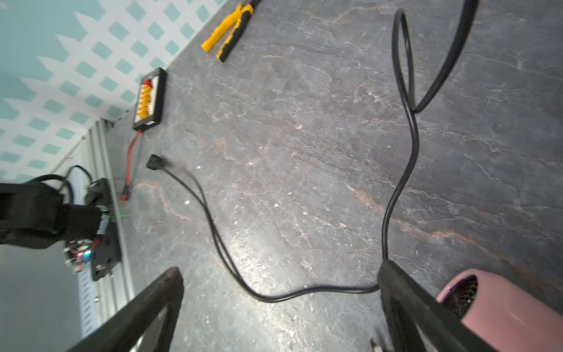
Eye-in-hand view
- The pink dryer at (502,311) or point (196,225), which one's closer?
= pink dryer at (502,311)
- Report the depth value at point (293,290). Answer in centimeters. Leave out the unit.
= 23.3
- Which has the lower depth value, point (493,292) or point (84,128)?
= point (493,292)
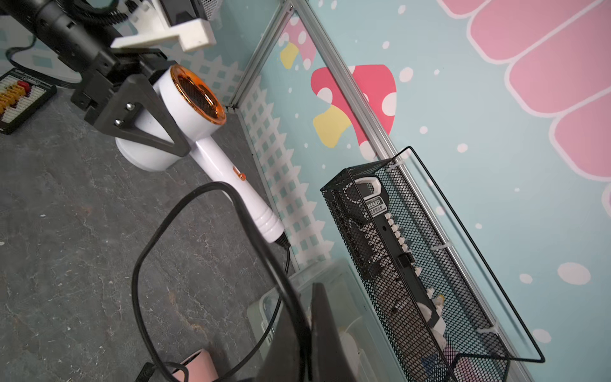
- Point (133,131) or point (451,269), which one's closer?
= point (133,131)
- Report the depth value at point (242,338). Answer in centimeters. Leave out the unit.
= 50.8
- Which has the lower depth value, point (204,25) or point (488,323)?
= point (204,25)
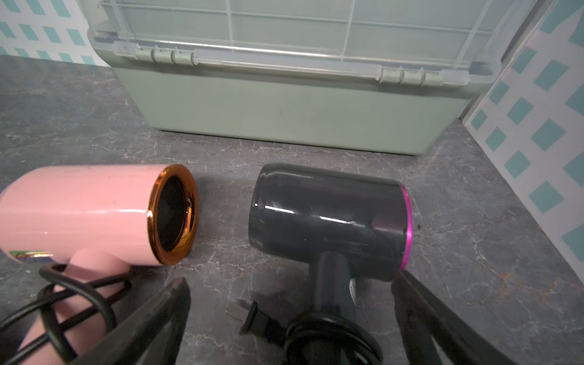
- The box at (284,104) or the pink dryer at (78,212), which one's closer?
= pink dryer
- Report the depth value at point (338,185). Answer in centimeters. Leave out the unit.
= 15.5
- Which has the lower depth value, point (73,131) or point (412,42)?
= point (412,42)
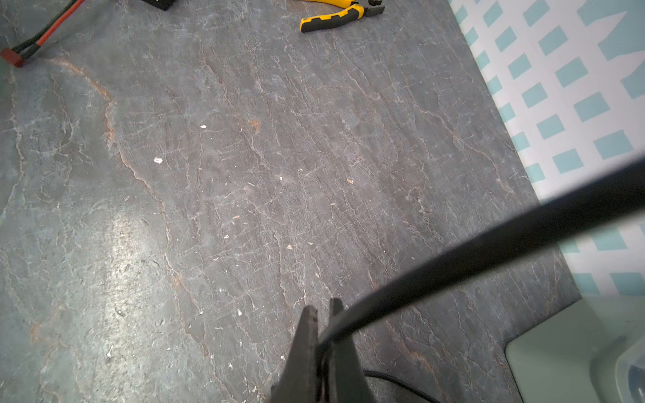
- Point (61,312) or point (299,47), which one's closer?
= point (61,312)
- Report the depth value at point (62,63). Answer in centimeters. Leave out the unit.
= 24.5
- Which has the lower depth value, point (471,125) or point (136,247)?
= point (136,247)
